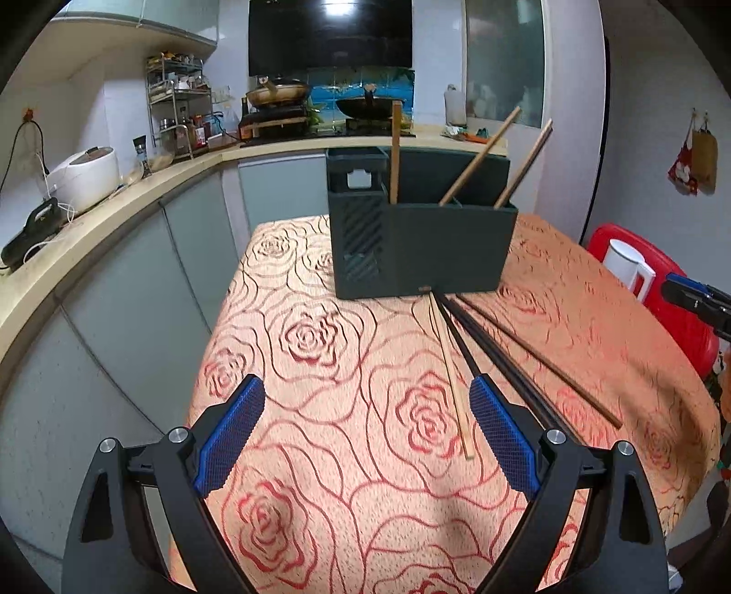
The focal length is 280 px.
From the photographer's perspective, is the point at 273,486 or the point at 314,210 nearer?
the point at 273,486

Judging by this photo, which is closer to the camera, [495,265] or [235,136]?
[495,265]

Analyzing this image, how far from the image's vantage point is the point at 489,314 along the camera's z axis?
0.298 meters

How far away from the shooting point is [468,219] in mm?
270

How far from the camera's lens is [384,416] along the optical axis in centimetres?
21.0

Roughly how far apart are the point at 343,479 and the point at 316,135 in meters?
1.216

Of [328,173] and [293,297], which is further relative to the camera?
[293,297]

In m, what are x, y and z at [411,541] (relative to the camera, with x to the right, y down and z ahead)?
(0.030, 0.152, 0.130)

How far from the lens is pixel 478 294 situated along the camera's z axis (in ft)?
1.092

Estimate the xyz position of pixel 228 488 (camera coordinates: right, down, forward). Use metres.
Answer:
(-0.099, 0.135, 0.154)

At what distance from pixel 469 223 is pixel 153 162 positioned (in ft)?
4.066

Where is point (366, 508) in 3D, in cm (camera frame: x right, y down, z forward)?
(0.1, 13.6, 15.1)

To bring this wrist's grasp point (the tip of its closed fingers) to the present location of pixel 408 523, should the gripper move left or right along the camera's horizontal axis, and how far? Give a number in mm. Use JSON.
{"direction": "right", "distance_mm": 28}

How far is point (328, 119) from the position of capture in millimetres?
1324

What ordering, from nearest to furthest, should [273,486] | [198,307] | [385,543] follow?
[385,543] → [273,486] → [198,307]

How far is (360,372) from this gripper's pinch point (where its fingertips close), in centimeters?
11.7

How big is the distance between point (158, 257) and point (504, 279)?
2.571ft

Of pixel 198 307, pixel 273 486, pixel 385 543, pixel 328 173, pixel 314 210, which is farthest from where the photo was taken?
pixel 314 210

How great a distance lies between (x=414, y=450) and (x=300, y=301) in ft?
0.695

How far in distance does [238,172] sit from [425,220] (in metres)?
1.009

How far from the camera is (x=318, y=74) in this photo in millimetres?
1141

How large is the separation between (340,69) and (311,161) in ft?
2.433

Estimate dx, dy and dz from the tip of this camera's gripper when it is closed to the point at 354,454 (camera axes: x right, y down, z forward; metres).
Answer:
(-0.007, 0.075, 0.053)

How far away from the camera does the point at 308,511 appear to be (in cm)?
14.8

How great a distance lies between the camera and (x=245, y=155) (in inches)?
36.55

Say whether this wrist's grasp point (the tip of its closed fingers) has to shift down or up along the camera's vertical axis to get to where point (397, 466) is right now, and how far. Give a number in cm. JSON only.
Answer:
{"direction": "down", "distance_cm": 8.1}

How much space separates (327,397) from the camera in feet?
0.735
